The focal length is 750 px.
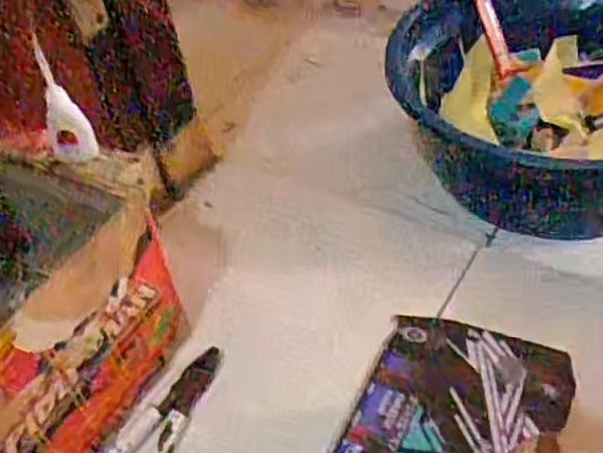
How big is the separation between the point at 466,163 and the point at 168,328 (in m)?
0.303

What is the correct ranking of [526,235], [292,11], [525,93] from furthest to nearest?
1. [292,11]
2. [525,93]
3. [526,235]

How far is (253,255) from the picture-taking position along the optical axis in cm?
72.1

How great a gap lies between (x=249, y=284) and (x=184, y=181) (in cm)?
14.7

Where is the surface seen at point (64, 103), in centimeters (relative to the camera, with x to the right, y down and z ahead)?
(-17.6, -9.2, 56.2)

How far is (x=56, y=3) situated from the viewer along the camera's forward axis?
624mm

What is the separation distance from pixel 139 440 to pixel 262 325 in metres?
0.144

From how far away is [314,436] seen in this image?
62.5cm

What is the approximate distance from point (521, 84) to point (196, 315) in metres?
0.435

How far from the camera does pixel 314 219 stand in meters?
0.754

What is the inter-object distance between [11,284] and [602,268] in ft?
1.704

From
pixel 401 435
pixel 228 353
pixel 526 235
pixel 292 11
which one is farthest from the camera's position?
pixel 292 11

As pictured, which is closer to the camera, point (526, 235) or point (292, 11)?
point (526, 235)

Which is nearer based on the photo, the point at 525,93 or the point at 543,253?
the point at 543,253

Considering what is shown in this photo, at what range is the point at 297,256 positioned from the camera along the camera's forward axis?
0.731 metres

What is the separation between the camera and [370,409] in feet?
1.609

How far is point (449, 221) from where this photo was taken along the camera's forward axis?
0.753 m

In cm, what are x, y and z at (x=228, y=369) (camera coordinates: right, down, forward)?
(-6.2, 12.2, 64.5)

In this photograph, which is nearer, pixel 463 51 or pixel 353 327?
pixel 353 327

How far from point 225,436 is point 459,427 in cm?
21.1

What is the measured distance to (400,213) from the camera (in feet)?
2.515

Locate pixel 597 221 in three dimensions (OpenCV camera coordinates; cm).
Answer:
(29.4, -0.5, 73.6)

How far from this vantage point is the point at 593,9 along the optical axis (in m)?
0.800
